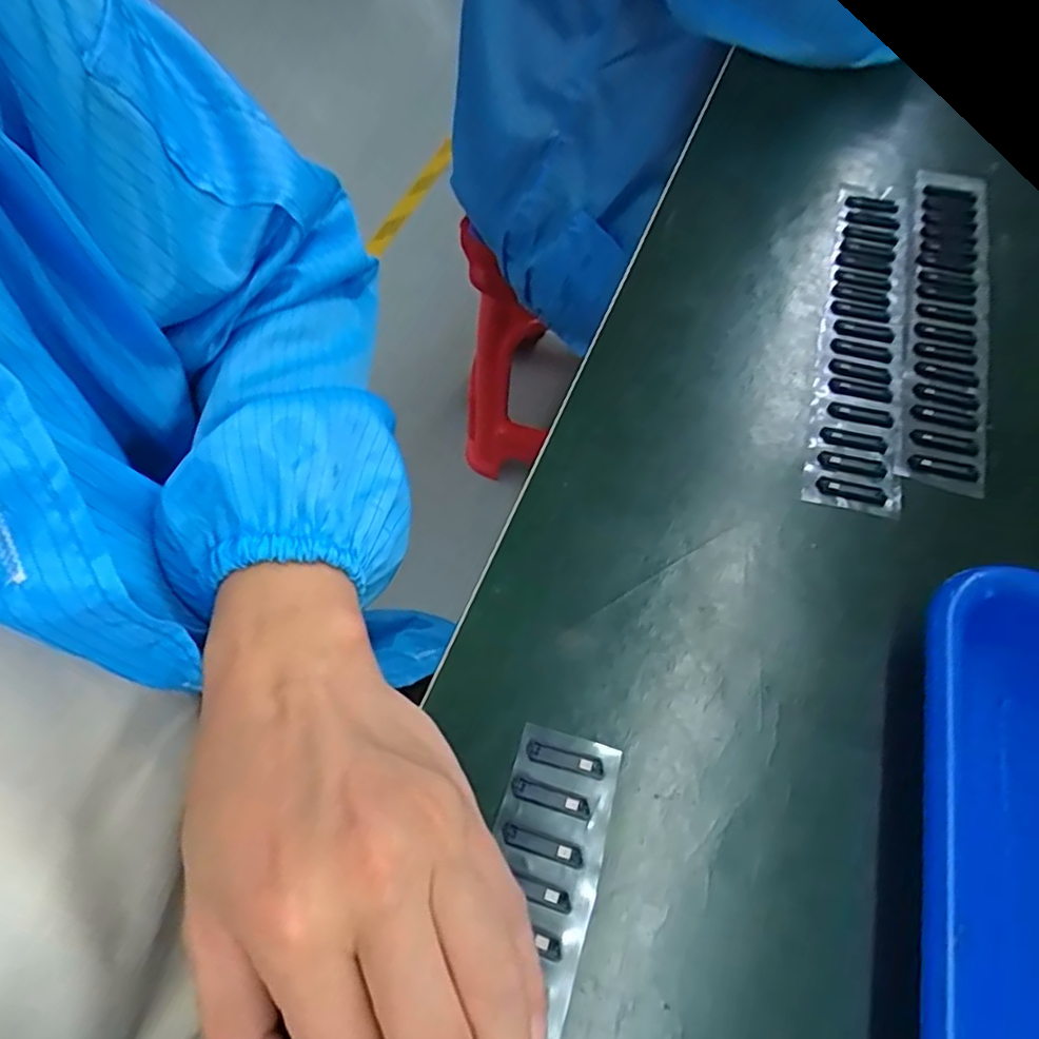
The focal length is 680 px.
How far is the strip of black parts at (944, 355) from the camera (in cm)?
34.1
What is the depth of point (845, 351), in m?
0.334
